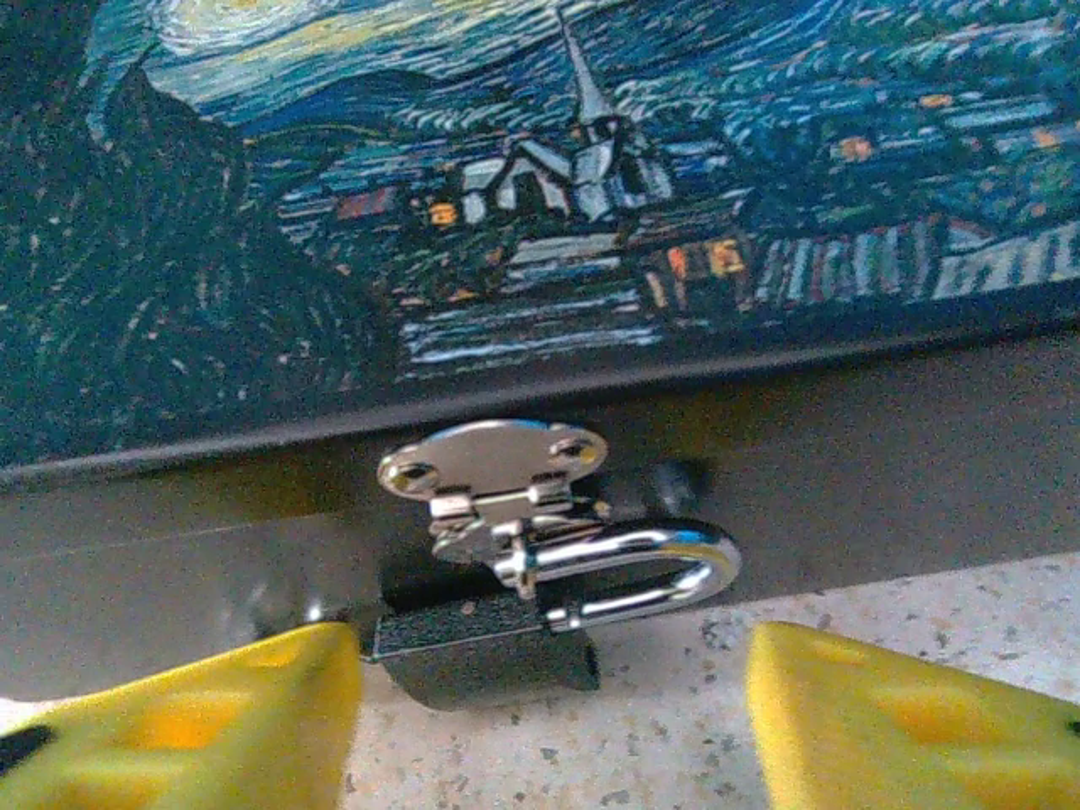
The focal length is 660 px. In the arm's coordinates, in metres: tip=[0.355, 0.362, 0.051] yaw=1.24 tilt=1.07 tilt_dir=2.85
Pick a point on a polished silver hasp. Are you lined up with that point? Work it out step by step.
Polished silver hasp: at (490, 464)
Where the gripper would land if lowered vertically: (560, 688)
Offset right in the picture: about -0.005 m
Offset up in the picture: about 0.015 m
Picture right, in the arm's axes = (cos(yaw), sin(yaw)) = (cos(1.24), sin(1.24)) = (0.325, 0.946)
Picture up, in the arm's axes = (-sin(yaw), cos(yaw)) = (-0.946, 0.325)
Move = offset right * picture right + offset up * picture up = -0.005 * (0.325, 0.946) + 0.015 * (-0.946, 0.325) = (-0.016, 0.000) m
Goal = tip + move = (0.355, 0.362) + (-0.016, 0.000) = (0.339, 0.362) m
Length of the move = sqrt((-0.016)^2 + 0.000^2) = 0.016 m
Lined up (within 0.02 m)? 0.016 < 0.02, so yes
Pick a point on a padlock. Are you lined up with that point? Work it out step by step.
Padlock: at (481, 655)
Where the gripper would land if lowered vertically: (560, 688)
Offset right in the picture: about -0.012 m
Offset up in the picture: about 0.003 m
Picture right, in the arm's axes = (cos(yaw), sin(yaw)) = (cos(1.24), sin(1.24)) = (0.325, 0.946)
Picture up, in the arm's axes = (-sin(yaw), cos(yaw)) = (-0.946, 0.325)
Move = offset right * picture right + offset up * picture up = -0.012 * (0.325, 0.946) + 0.003 * (-0.946, 0.325) = (-0.007, -0.010) m
Goal = tip + move = (0.355, 0.362) + (-0.007, -0.010) = (0.348, 0.352) m
Length of the move = sqrt((-0.007)^2 + (-0.010)^2) = 0.012 m
Lined up (within 0.02 m)? 0.012 < 0.02, so yes
